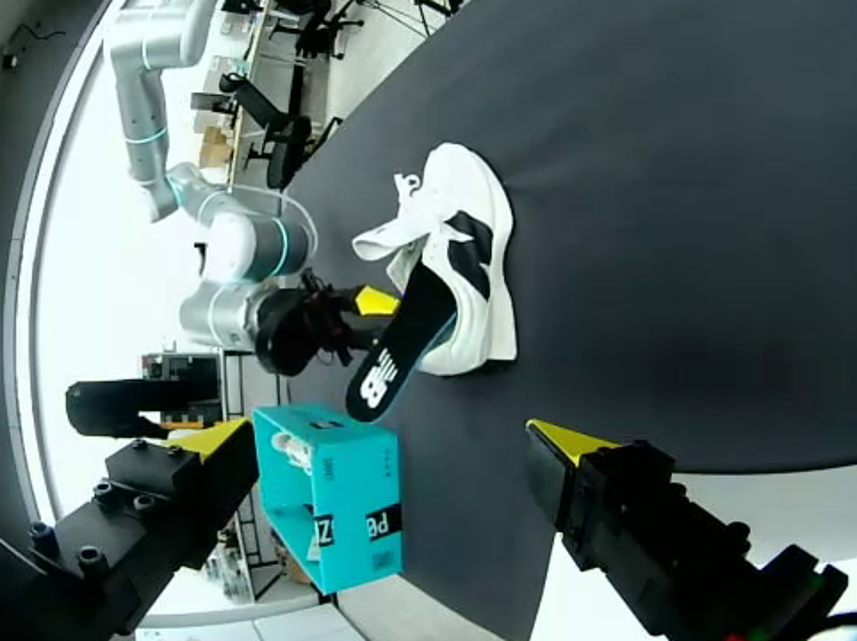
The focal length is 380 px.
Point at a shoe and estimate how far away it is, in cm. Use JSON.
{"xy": [451, 227], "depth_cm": 40.6}
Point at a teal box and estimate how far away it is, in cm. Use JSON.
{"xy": [344, 506], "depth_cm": 51.4}
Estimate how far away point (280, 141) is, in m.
2.33
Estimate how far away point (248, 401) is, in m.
3.22
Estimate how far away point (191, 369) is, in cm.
253.0
